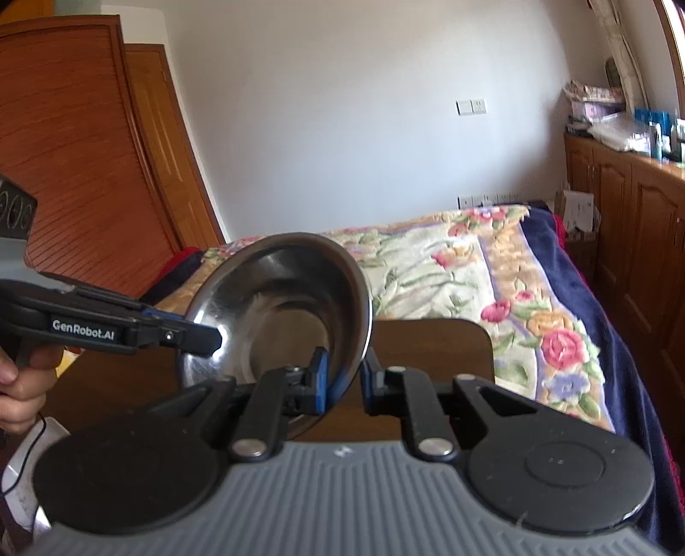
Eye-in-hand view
From the camera, how far is the spot at column 174, row 109? Roughly is fine. Answer: 1.8 m
Say which is more distant from the camera: the spot at column 293, row 51 or the spot at column 379, row 251. Answer: the spot at column 293, row 51
Is the spot at column 248, row 146 farther from the camera than the spot at column 447, row 221? True or false? Answer: true
Find the distance between the spot at column 597, row 256 and the camera. Roughly is fine. Answer: 1.2 m
please estimate depth for the spot at column 216, row 229
Roughly is fine. Answer: 2.3 m
Estimate the distance that separates the spot at column 379, row 251 and the spot at column 216, row 229. Roughly is fine. Answer: 1.6 m
What distance separates the spot at column 447, row 221 from the spot at column 597, row 256? Roughly is fine. Answer: 0.9 m
